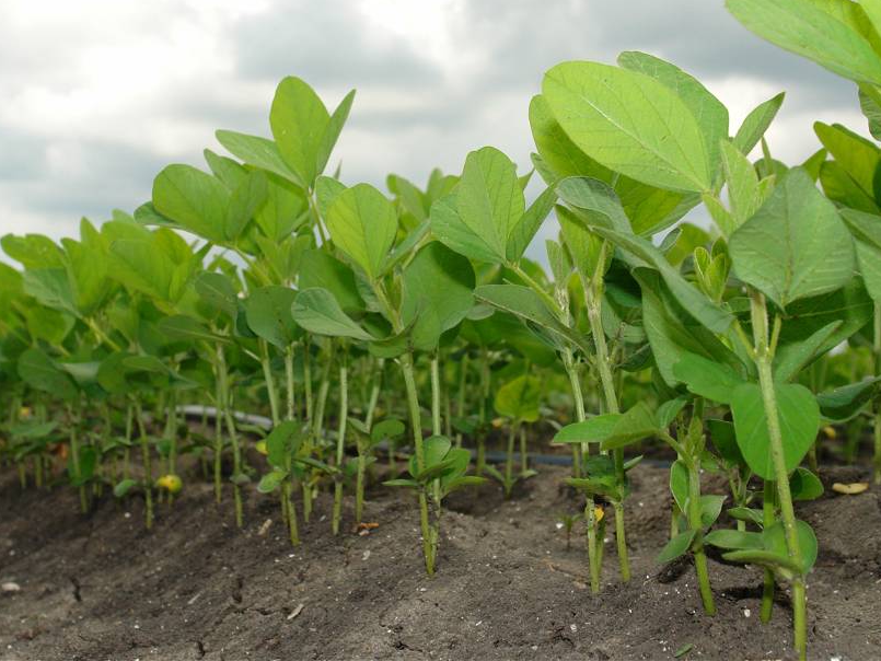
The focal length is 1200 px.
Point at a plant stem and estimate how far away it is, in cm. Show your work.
Position in the image: (778, 464)
Edge pixels: (753, 290), (807, 657)
Size in pixels = √((807 − 753)² + (657 − 290)²) = 371 px
Actual size ≈ 11.0 cm
Depth = focal length × actual size / size in pixels = 1200 × 11.0 / 371 = 35.6 cm
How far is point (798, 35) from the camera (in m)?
0.35
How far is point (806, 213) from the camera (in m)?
0.34
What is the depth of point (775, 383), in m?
0.37
